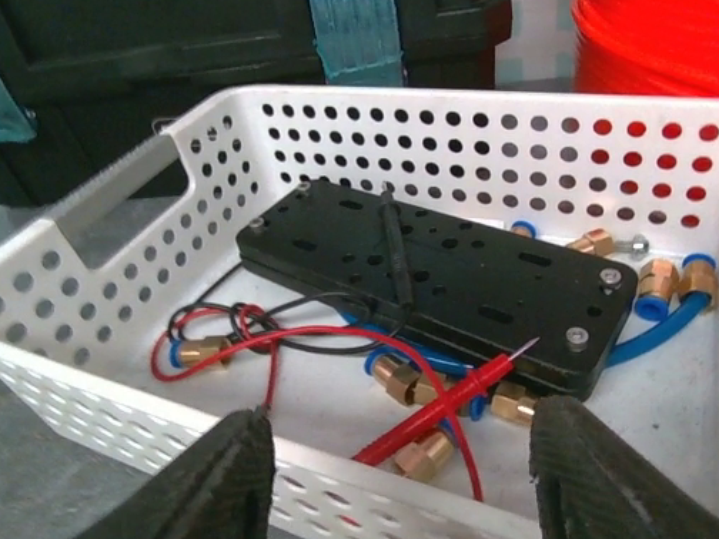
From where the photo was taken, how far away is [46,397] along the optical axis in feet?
0.708

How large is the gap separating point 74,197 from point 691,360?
0.283 m

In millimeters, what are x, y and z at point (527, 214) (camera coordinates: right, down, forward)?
(92, -30, 299)

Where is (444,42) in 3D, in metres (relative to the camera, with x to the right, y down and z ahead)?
(0.046, -0.124, 0.295)

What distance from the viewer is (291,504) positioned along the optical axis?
0.578ft

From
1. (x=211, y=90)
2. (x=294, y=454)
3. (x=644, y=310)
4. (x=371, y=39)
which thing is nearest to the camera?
(x=294, y=454)

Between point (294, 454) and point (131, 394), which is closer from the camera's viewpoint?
point (294, 454)

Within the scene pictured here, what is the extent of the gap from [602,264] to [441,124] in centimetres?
10.9

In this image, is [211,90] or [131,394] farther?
[211,90]

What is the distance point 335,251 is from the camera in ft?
0.923

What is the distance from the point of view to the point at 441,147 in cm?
29.7

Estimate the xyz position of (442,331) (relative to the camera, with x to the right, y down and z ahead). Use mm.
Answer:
(35, 26, 235)

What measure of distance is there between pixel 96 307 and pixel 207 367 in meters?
0.060

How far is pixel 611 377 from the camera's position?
230mm

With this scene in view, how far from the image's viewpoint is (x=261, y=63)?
0.317 meters

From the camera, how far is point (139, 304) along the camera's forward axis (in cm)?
29.2

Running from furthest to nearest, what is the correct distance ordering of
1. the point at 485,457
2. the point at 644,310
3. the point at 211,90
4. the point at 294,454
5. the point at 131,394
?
the point at 211,90 > the point at 644,310 > the point at 485,457 > the point at 131,394 > the point at 294,454

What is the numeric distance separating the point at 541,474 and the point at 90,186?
9.73 inches

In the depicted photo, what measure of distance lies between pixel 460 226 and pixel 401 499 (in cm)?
17.8

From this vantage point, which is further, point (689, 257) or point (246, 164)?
point (246, 164)

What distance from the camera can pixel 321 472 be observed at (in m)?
0.134

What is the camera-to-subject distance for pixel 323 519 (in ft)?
0.575

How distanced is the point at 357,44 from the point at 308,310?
14.8 cm
